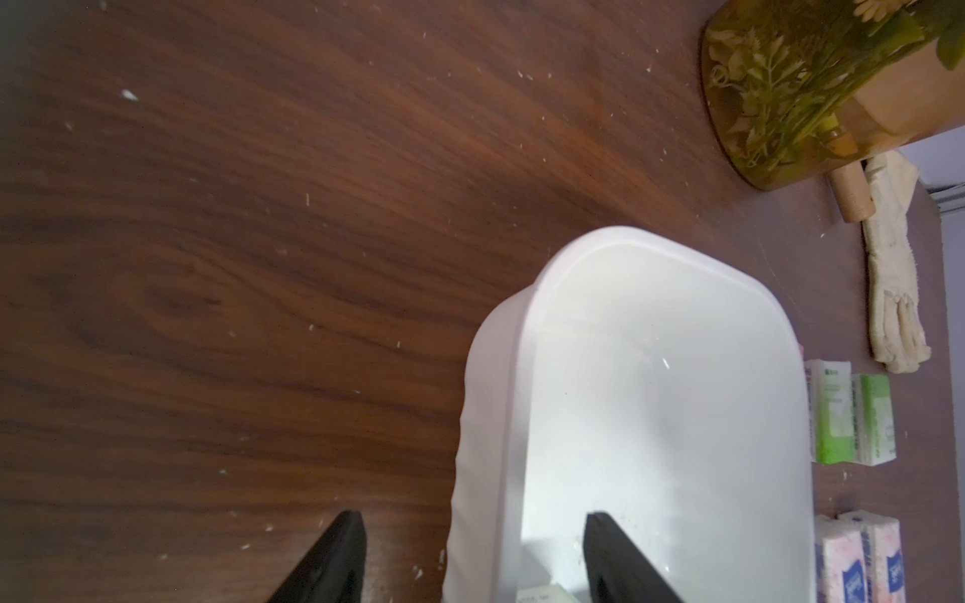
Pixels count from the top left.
Question: left or right for the white oblong plastic storage box at (635, 411)
Answer: right

Question: how far do I still have to push forward to be even with the white oblong plastic storage box at (635, 411)
(in centimeters) Digits only.
Answer: 9.2

